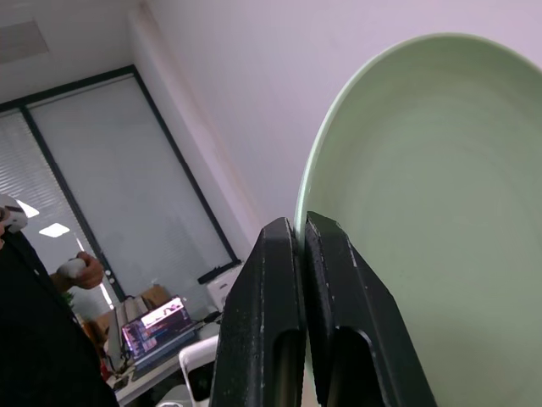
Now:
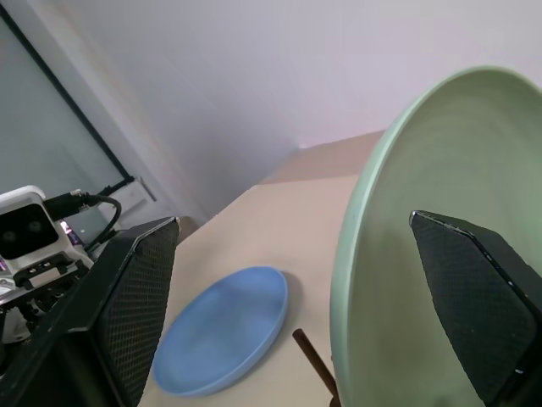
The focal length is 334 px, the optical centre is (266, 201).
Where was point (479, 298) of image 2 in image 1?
on the gripper
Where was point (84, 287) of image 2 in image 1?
on the gripper
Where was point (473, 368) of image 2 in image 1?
on the gripper
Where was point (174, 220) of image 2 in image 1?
on the gripper
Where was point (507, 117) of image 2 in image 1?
out of view
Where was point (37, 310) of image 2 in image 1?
out of view
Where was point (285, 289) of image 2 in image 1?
out of view
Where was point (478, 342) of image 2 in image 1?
on the gripper
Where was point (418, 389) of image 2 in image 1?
out of view
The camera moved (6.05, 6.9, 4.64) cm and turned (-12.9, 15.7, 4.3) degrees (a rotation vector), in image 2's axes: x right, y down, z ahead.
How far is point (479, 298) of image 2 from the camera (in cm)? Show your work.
Match in image 1: it moves with the camera, so can't triangulate
Depth by eye ≈ 7.1 cm
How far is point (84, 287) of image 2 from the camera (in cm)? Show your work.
Match in image 1: it moves with the camera, so can't triangulate
Depth by eye ≈ 6.2 cm
